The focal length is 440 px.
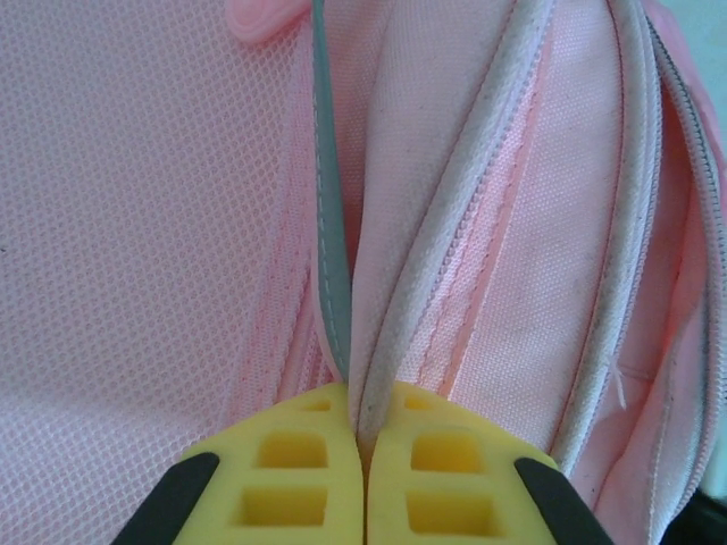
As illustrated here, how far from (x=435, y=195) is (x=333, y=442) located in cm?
4.4

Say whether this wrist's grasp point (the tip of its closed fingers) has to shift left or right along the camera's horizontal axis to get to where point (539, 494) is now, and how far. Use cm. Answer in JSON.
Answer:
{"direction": "right", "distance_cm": 2.1}

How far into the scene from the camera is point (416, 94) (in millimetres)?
83

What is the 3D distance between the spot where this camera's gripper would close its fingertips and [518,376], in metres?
0.04

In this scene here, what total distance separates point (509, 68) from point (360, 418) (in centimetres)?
6.5

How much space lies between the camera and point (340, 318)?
0.09m

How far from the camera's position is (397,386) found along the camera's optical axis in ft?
0.28

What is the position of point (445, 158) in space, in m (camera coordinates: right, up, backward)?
(0.015, 0.020, -0.077)

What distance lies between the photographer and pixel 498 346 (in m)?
0.10

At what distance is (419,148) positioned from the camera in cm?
7.9

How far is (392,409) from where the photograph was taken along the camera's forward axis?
0.08 meters

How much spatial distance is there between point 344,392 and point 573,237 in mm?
66

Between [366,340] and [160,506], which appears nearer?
[160,506]

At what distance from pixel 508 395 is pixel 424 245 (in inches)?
2.02

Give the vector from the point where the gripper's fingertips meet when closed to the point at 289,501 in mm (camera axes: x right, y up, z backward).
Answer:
(-11, -1, 37)

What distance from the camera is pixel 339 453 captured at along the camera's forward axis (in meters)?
0.06

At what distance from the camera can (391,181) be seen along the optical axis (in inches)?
3.21

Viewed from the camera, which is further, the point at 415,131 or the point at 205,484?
the point at 415,131

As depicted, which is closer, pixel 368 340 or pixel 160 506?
pixel 160 506

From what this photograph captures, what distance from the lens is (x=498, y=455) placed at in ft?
0.21

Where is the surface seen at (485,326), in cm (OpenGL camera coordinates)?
(2.9, -1.3, -10.3)

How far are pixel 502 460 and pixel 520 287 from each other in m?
0.05

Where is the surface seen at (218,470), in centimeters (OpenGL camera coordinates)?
(-1.9, -2.7, -6.0)

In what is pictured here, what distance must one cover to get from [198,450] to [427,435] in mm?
35
